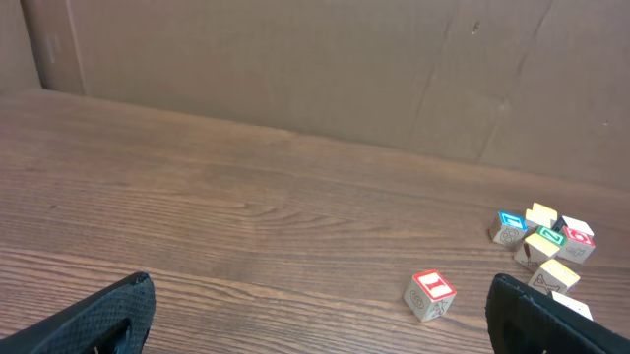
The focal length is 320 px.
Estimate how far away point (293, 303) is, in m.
0.286
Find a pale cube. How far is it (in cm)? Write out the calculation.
Pixel: (429, 294)
Endpoints: (412, 279), (445, 312)
Size in the image = sqrt((445 - 412)^2 + (312 - 279)^2) = 47 px
Actual size: about 4.4 cm
Distance from the camera = focal length * actual size / size in the image = 320 * 4.4 / 47 = 30.0 cm
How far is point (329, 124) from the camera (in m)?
0.618
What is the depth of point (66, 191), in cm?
36.5
